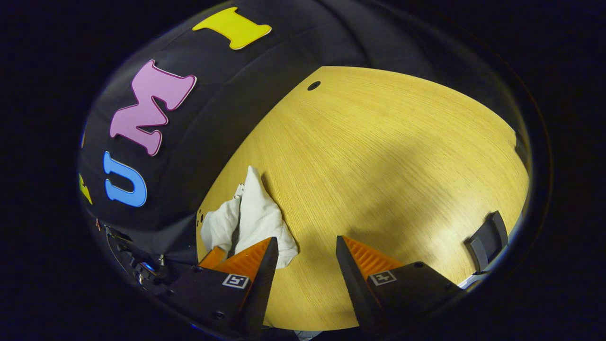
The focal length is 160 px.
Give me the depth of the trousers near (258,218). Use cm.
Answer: The trousers near (258,218) sits about 28 cm away.
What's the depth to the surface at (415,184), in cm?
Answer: Looks like 15 cm.
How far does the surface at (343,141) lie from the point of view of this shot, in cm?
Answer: Roughly 26 cm.
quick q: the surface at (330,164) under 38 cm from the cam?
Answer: yes
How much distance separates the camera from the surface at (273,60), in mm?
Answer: The camera is 403 mm from the surface at (273,60).
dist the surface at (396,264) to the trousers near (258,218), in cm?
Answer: It's about 26 cm.
